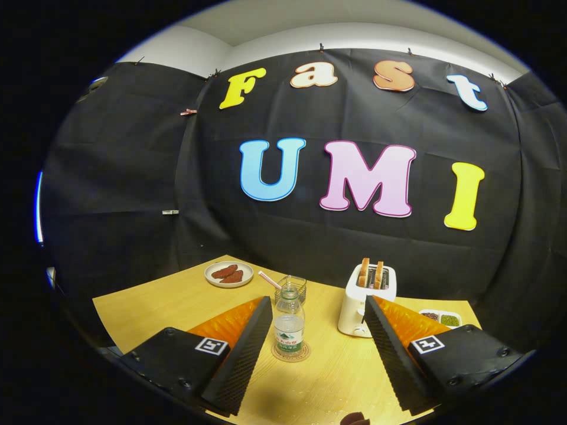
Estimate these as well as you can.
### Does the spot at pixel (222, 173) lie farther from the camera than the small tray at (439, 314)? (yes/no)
yes

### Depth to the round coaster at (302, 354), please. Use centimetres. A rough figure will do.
approx. 32 cm

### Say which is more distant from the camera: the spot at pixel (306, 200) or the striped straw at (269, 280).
the spot at pixel (306, 200)

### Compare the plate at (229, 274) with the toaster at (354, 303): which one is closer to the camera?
the toaster

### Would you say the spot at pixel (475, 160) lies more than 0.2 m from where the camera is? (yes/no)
yes

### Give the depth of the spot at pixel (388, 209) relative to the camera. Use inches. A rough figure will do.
approx. 23 in

